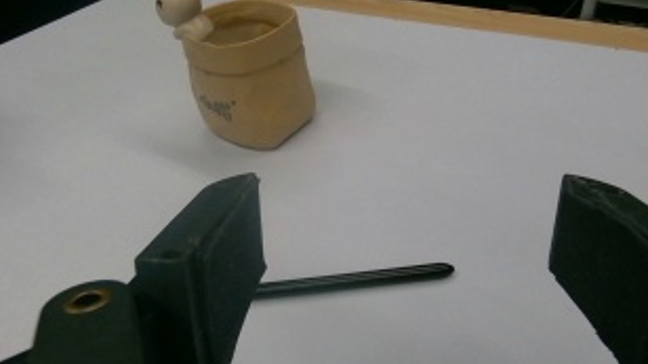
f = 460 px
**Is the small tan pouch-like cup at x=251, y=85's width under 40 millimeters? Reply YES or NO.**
NO.

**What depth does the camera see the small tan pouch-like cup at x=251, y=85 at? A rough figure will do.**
I'd estimate 28 centimeters.

